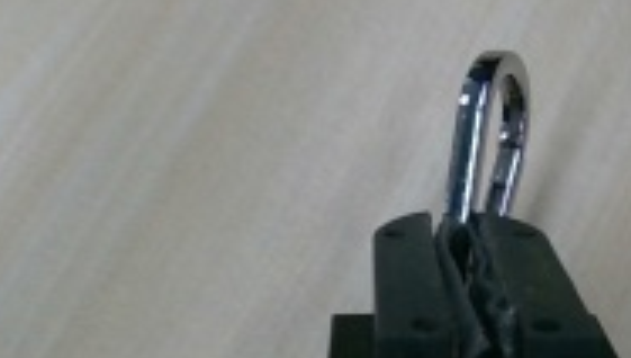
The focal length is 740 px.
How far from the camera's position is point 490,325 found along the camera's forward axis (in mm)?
84

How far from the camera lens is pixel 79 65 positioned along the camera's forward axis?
0.166 metres

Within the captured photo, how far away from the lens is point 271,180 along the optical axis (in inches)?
5.78

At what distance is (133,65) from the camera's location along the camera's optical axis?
6.40 inches

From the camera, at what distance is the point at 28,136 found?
0.163 m

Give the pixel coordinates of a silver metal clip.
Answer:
(487,136)

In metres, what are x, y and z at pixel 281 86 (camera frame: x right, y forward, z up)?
(-0.006, 0.153, 0.019)

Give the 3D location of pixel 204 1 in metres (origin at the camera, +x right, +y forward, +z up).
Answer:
(-0.023, 0.164, 0.038)

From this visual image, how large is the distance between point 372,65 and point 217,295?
0.055 meters

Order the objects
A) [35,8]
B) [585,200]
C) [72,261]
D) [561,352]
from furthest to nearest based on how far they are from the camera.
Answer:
1. [35,8]
2. [72,261]
3. [585,200]
4. [561,352]

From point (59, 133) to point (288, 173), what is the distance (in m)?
0.051

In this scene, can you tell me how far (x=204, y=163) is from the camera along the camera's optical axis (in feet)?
0.497

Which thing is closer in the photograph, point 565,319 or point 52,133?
point 565,319

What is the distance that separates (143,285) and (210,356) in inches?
0.79

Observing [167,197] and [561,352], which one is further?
[167,197]

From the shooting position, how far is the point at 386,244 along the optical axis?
99 millimetres

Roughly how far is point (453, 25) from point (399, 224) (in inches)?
2.23

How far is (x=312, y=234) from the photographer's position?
141 mm
